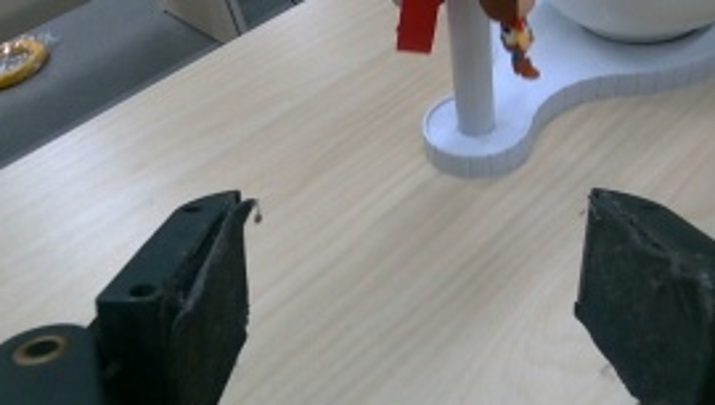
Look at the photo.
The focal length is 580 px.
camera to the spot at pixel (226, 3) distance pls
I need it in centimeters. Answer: 168 centimeters.
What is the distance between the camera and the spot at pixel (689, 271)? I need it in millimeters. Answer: 73 millimeters.
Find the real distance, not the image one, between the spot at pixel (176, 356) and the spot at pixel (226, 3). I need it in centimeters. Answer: 176 centimeters.
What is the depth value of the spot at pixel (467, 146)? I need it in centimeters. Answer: 29 centimeters.
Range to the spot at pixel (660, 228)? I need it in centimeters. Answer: 8 centimeters.
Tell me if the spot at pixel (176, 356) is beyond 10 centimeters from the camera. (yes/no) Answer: No.
